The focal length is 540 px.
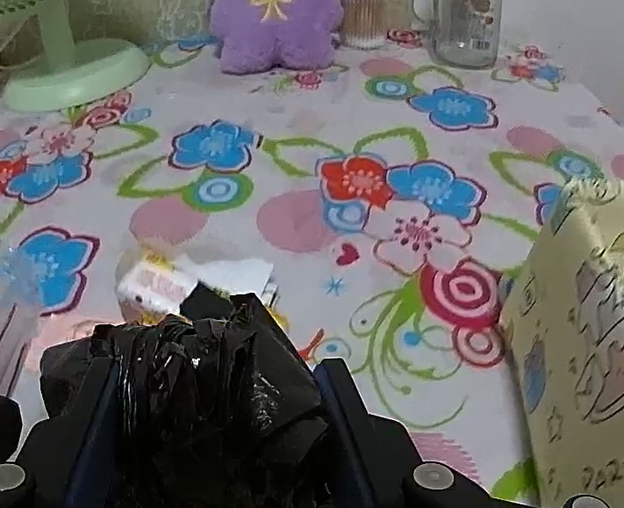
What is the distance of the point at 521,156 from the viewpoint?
408 millimetres

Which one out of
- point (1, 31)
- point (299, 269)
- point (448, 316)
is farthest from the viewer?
point (1, 31)

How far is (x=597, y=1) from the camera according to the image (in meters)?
0.63

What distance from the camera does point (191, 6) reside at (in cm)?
61.4

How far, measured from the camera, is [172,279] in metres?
0.22

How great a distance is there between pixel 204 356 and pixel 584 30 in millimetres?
767

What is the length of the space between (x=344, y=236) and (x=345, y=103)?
0.19m

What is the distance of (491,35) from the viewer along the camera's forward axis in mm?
515

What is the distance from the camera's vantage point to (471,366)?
0.26 meters

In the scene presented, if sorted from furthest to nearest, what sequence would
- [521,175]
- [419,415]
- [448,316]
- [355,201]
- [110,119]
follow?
[110,119]
[521,175]
[355,201]
[448,316]
[419,415]

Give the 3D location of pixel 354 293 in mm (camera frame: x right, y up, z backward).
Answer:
(23, -22, -296)

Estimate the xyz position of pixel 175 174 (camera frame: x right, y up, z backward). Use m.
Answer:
(-0.101, 0.059, -0.390)

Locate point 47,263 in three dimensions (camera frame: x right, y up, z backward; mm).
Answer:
(-166, -7, -314)

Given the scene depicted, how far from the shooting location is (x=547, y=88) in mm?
512

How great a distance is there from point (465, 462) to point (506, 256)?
0.14m

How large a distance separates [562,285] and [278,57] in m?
0.41

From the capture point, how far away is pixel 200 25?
2.074 feet

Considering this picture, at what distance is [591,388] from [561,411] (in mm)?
25

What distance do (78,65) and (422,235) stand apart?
0.42 meters

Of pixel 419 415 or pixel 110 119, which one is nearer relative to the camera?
pixel 419 415

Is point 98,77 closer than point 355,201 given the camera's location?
No

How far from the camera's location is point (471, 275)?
0.31m

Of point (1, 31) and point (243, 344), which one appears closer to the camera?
point (243, 344)
